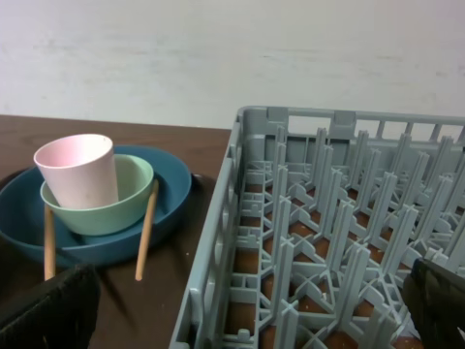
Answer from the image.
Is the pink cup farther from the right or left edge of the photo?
right

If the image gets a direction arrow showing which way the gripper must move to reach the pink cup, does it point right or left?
left

